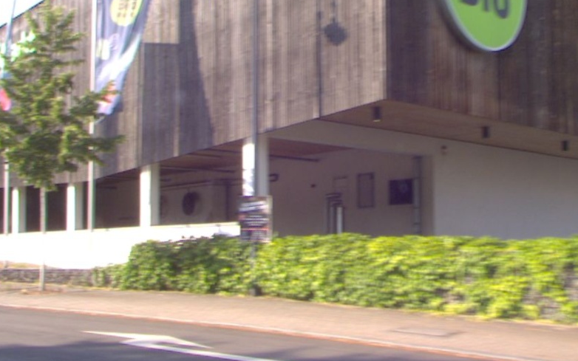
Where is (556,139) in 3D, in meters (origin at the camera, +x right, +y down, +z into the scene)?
(7.65, -1.11, 20.27)

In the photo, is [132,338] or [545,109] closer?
[132,338]

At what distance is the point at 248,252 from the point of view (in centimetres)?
1406

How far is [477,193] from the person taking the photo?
69.8ft

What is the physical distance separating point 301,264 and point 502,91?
590 cm

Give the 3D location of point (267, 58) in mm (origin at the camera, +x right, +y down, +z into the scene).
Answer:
(-439, -2498, 15667)

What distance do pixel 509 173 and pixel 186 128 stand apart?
1051cm

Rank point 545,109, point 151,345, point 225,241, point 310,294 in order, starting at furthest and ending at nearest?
1. point 545,109
2. point 225,241
3. point 310,294
4. point 151,345

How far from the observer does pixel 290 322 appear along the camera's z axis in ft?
34.4

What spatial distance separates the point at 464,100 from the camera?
14464 mm

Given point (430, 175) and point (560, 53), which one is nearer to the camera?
point (560, 53)

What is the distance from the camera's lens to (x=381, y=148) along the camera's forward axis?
18628 millimetres

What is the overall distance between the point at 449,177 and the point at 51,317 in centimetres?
1228

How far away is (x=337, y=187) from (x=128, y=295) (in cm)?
986

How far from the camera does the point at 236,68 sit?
16.5 m

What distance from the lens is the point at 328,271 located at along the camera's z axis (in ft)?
40.9

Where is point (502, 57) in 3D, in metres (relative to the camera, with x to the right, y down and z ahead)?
(4.59, -2.54, 15.40)

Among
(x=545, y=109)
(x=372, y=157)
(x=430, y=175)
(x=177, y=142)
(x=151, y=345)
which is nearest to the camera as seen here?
(x=151, y=345)

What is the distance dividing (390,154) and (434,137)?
188cm

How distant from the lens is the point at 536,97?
16.2 meters

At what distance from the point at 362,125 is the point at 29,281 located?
8703 millimetres

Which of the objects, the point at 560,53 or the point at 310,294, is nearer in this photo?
the point at 310,294

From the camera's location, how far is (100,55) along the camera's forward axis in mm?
18055
